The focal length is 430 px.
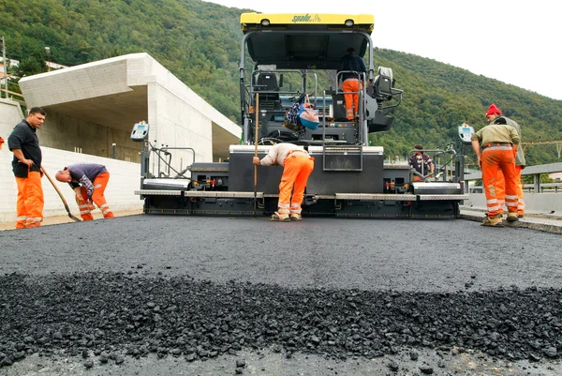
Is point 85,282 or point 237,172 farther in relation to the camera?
point 237,172

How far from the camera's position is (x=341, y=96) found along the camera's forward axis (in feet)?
22.0

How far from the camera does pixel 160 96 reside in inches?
579

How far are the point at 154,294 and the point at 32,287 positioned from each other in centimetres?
68

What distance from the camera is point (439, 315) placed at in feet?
6.24

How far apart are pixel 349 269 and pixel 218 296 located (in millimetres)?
968

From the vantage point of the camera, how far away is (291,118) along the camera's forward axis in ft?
21.1

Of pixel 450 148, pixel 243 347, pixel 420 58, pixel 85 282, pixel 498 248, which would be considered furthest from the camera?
pixel 420 58

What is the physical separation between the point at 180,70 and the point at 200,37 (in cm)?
1460

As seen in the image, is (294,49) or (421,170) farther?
(421,170)

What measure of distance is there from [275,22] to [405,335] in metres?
5.72

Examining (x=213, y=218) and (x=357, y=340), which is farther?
(x=213, y=218)

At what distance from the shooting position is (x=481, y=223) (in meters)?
5.50

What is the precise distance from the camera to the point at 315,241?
3775 millimetres

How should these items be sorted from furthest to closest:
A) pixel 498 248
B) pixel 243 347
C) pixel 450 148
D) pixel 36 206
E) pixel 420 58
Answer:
pixel 420 58 → pixel 450 148 → pixel 36 206 → pixel 498 248 → pixel 243 347

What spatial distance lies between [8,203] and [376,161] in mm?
7636

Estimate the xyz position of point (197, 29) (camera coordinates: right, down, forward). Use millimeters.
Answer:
(-13350, -25208, 68250)

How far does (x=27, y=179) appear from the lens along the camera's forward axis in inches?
217

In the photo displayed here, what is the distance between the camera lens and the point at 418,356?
1.59 meters

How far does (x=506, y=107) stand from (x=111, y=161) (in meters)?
46.7

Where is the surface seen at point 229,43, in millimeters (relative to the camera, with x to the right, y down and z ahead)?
(-7816, -21688, 64438)

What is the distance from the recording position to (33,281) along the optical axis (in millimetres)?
2334

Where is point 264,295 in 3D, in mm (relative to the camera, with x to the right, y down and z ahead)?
(-80, 528, 2100)
